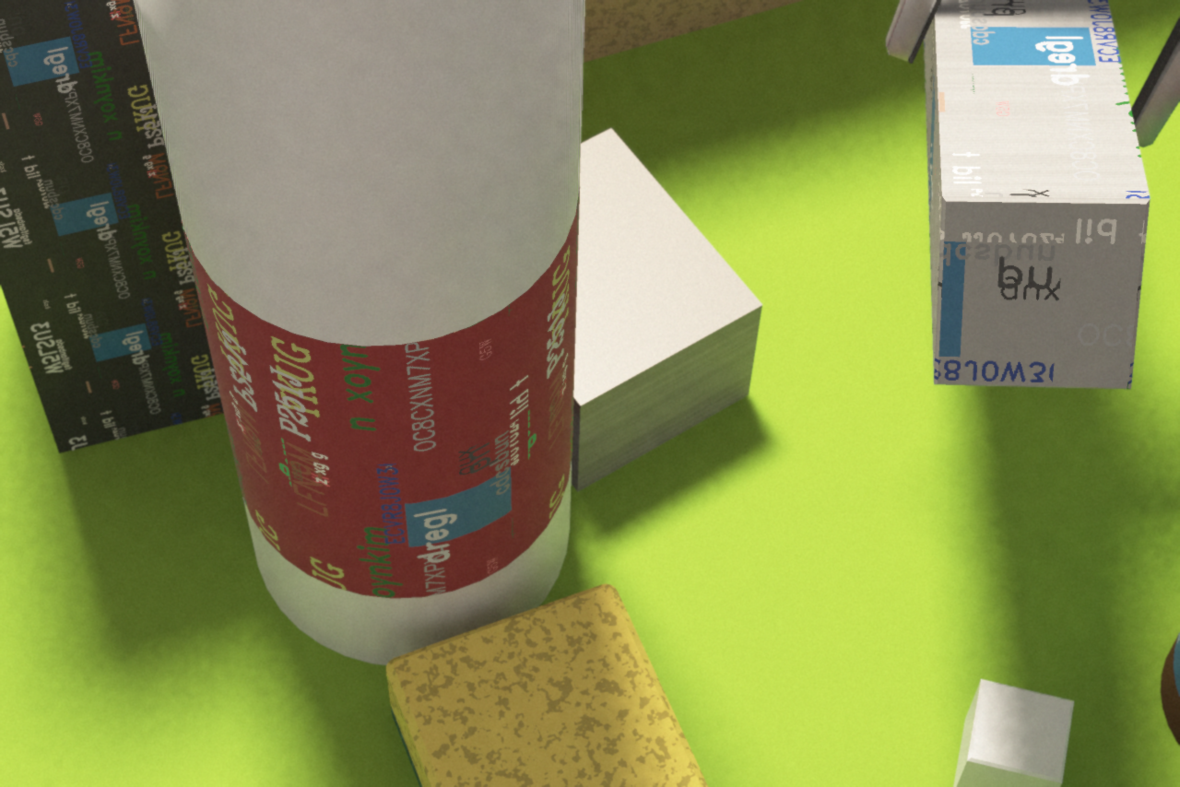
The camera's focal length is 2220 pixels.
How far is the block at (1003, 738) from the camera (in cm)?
55.5
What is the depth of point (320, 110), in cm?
40.0
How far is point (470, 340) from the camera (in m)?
0.472
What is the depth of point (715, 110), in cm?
70.2
